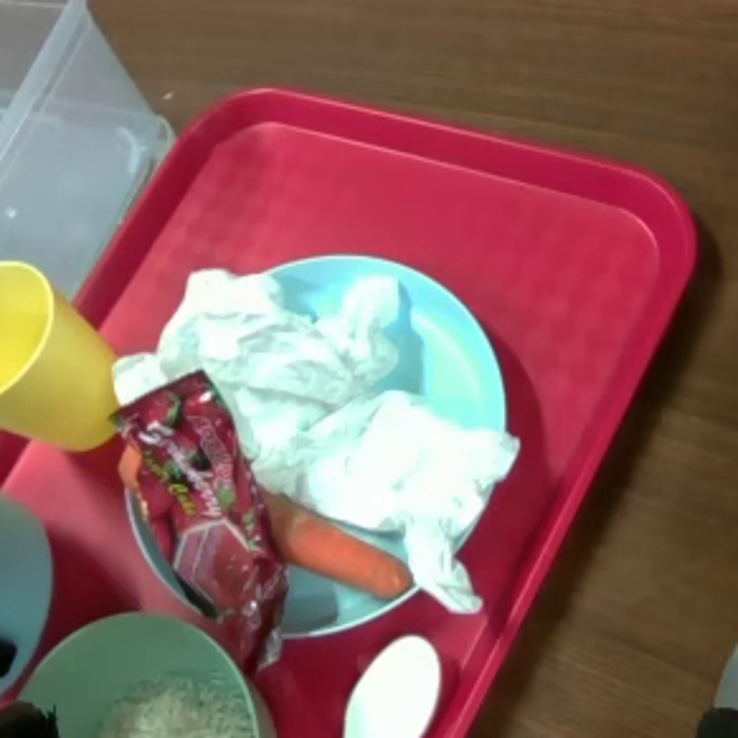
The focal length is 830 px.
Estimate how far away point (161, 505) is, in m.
0.35
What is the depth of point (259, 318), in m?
0.37
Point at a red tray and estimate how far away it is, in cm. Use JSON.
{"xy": [303, 176], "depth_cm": 45.7}
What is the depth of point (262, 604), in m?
0.33
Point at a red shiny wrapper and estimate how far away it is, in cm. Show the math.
Position in the image: (201, 493)
Opposite edges: (158, 389), (266, 663)
Size in pixels = √((266 − 158)² + (663 − 389)²) = 295 px
Real size ≈ 12.2 cm
Distance = focal length × real size ÷ size in pixels = 830 × 12.2 ÷ 295 = 34.3 cm
